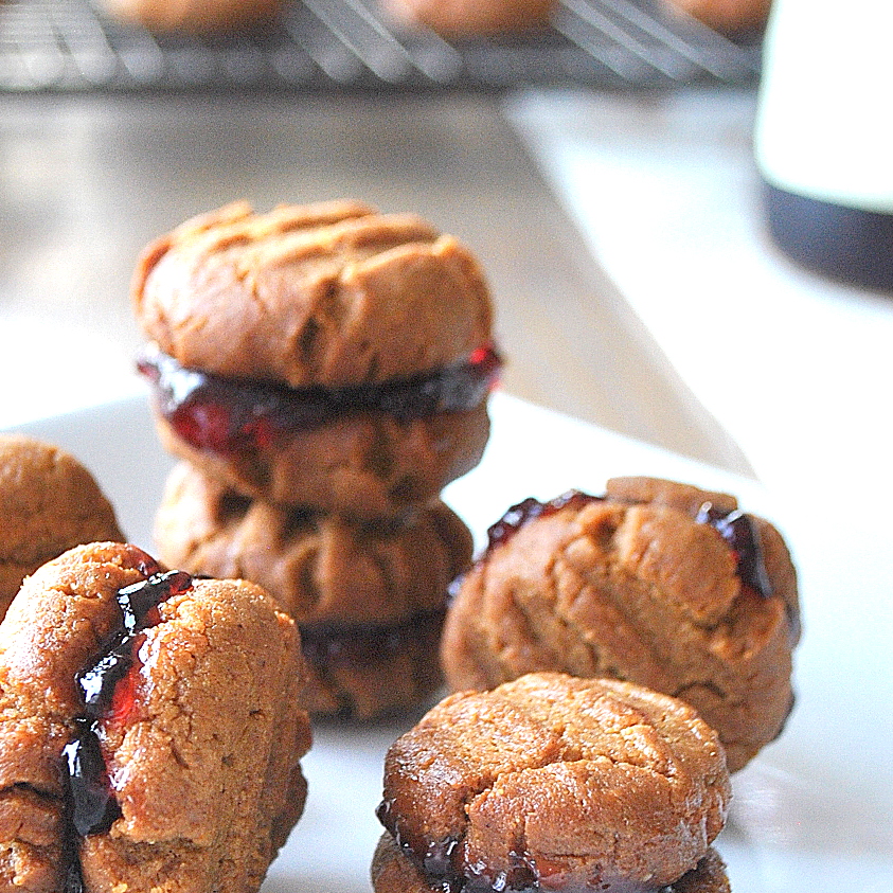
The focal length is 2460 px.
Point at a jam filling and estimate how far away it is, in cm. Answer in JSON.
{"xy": [89, 755], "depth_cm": 26.9}
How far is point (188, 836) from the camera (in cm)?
27.0
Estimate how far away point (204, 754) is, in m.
0.271
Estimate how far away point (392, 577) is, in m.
0.355
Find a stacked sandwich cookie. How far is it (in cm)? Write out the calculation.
Location: (322, 425)
Edge pixels: (280, 209), (379, 713)
Size in pixels = √((379 - 280)² + (713 - 209)²) = 514 px
Real size ≈ 7.1 cm
Depth = focal length · real size / size in pixels = 2460 · 7.1 / 514 = 34.0 cm
